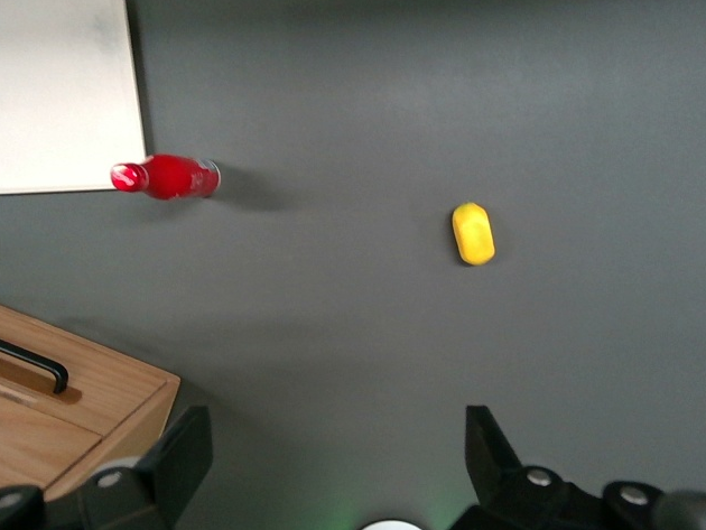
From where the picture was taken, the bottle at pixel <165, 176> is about 47 cm away.
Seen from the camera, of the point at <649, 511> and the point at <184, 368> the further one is the point at <184, 368>.
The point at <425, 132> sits 57 cm from the camera.
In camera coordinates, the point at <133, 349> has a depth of 65 cm.
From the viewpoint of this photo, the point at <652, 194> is 58 cm away.
